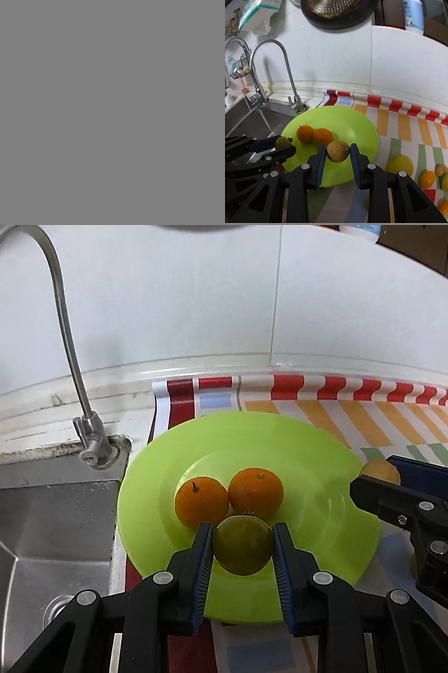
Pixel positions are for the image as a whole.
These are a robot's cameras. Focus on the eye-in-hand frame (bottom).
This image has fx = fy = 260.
What's the spatial distance between the dark green fruit at pixel (244, 546) and point (266, 661)? Tell me briefly.
Answer:
Roughly 0.091m.
For the log: distance between point (383, 617) and the lime-green plate at pixel (321, 473)? Tell me briefly.
Answer:
About 0.183m, straight-line.
Looking at this photo, is the lime-green plate at pixel (321, 473) farther from the camera than the dark green fruit at pixel (244, 546)? Return a boolean.
Answer:
True
Let me know the depth of point (424, 483). Tell me briefly.
Answer:
Approximately 0.112m.
Point (266, 661) is further than point (116, 629) by how much? Tell me briefly.
Answer:
0.054m farther.
